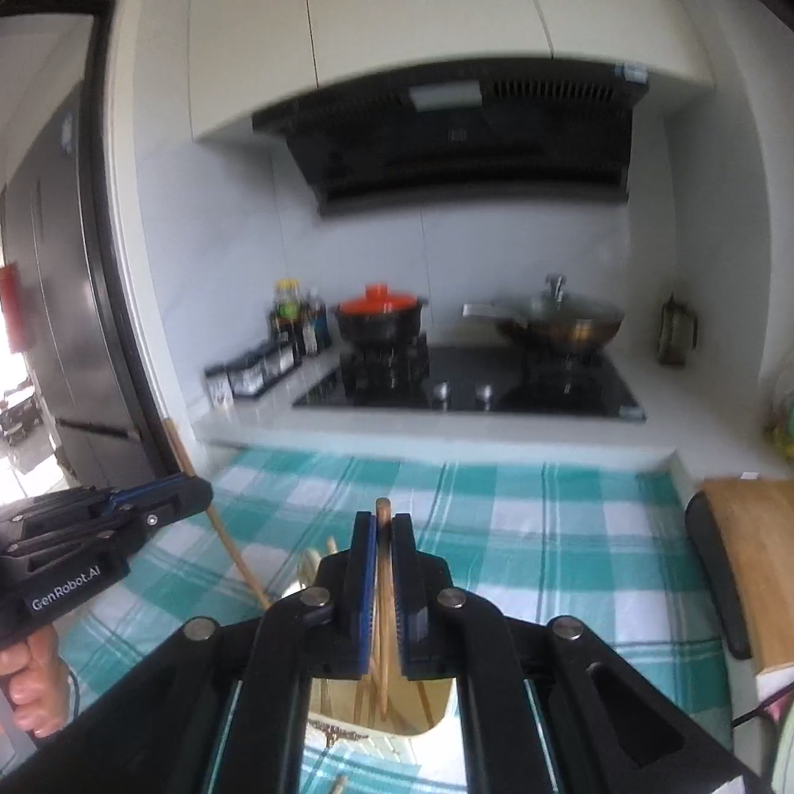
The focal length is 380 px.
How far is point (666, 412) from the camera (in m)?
0.60
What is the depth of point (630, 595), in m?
0.35
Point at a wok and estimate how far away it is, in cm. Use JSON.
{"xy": [568, 324], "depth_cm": 64.2}
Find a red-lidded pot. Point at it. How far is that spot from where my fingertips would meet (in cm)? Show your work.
Where the fingertips would meet: at (384, 526), depth ≈ 12.9 cm
Red-lidded pot: at (385, 318), depth ≈ 82.9 cm
Forward = object depth - fingertip depth = 82.9 - 12.9 = 70.0 cm
Right of the fingertips ≈ 0.8 cm
Down from the fingertips ≈ -27.2 cm
Total distance = sqrt(forward^2 + right^2 + down^2) = sqrt(70.0^2 + 0.8^2 + (-27.2)^2) = 75.1 cm
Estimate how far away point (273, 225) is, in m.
1.09
